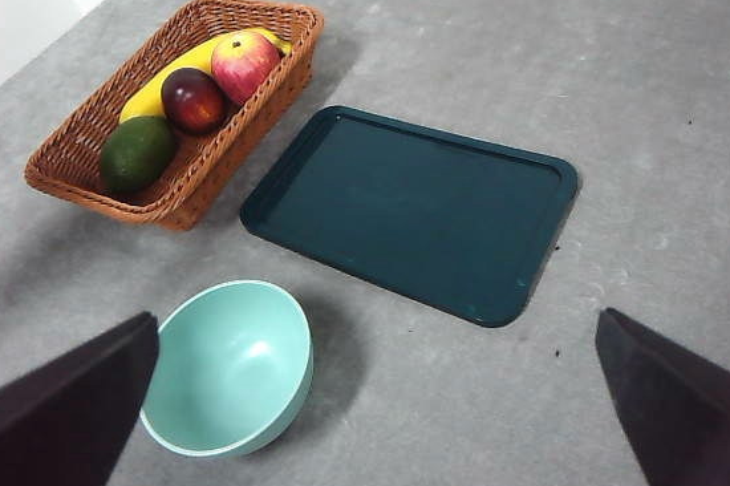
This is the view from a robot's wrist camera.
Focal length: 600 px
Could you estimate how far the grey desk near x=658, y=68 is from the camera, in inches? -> about 21.8 inches
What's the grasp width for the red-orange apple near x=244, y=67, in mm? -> about 67 millimeters
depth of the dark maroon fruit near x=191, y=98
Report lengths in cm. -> about 57.6 centimeters
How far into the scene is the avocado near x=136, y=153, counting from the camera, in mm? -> about 550 millimeters
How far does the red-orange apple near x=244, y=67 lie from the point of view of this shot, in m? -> about 0.577 meters
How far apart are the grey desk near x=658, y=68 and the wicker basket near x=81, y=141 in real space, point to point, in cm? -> about 56.3 centimeters
